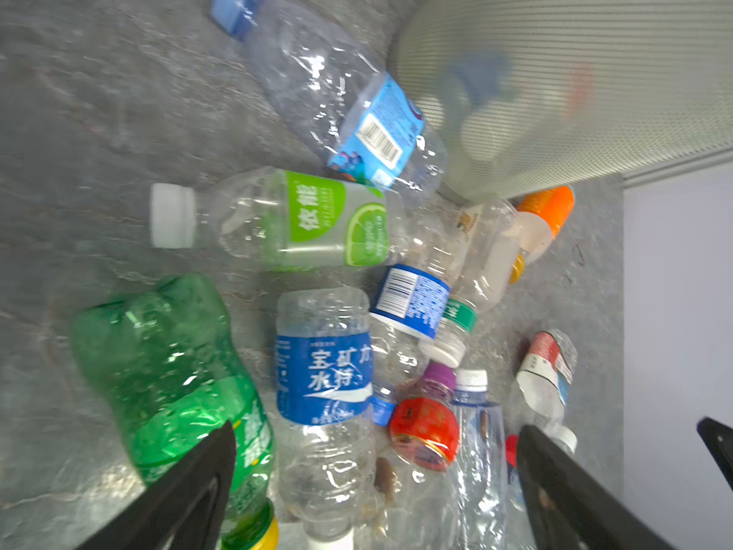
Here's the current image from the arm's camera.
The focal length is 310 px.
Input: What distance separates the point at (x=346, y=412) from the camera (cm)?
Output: Its depth is about 19 centimeters.
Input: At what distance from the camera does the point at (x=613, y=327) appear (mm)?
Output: Maybe 620 millimeters.
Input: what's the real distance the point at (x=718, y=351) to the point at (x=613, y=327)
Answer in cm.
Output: Estimated: 17 centimeters.
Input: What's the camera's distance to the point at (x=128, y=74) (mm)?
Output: Approximately 188 millimeters.
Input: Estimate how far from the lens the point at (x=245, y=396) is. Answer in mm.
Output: It's roughly 162 millimeters from the lens.
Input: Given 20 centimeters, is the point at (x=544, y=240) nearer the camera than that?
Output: No.
